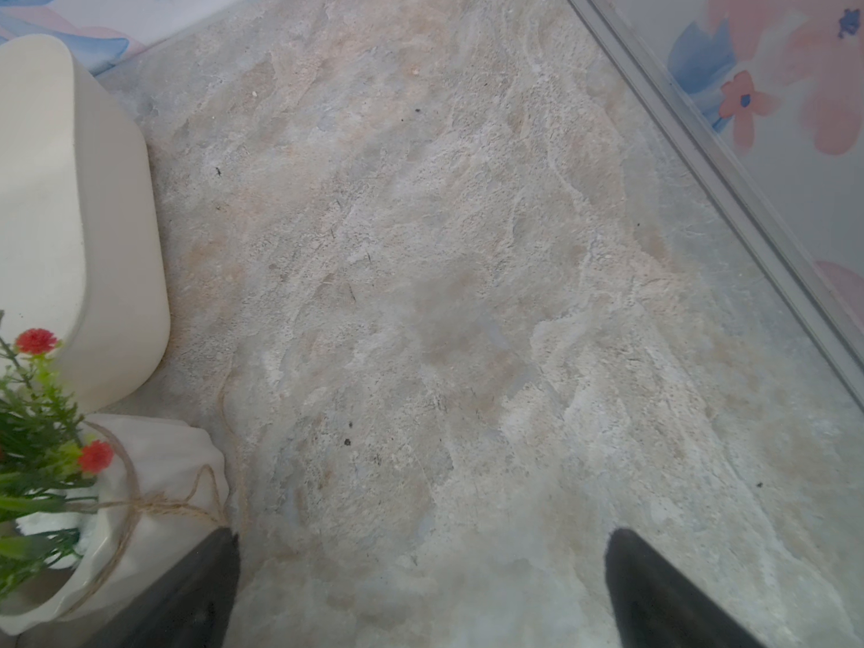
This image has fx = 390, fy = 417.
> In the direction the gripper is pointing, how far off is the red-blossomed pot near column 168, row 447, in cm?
about 11.3 cm
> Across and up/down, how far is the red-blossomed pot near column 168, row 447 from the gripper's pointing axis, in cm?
left 15.5 cm / down 7.4 cm
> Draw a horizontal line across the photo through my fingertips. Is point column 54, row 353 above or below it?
above
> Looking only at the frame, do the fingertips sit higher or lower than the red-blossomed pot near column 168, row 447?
lower
